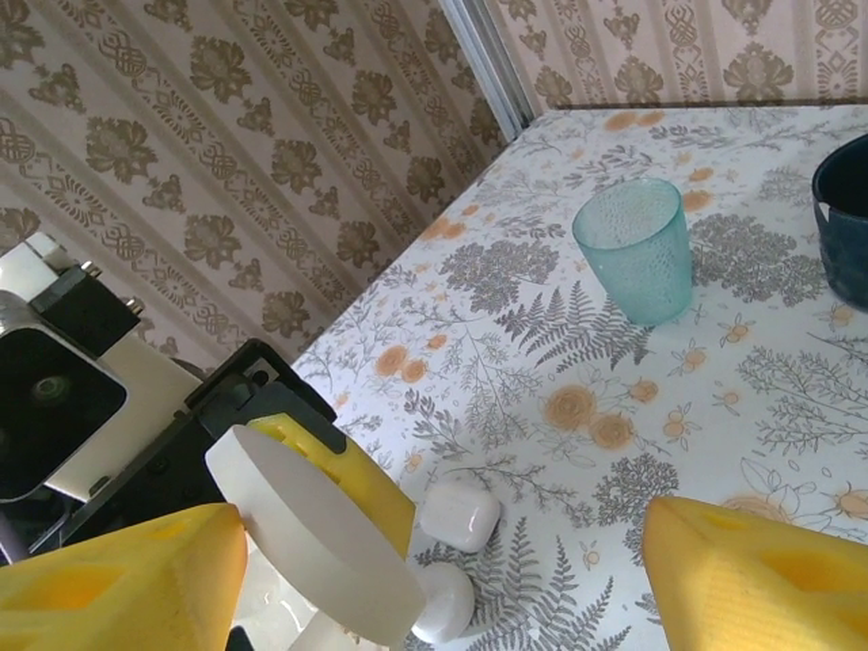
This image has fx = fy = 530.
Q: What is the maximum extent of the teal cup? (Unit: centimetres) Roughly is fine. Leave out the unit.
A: 11
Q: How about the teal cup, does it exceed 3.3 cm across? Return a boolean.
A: true
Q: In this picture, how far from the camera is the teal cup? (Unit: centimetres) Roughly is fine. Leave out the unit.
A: 40
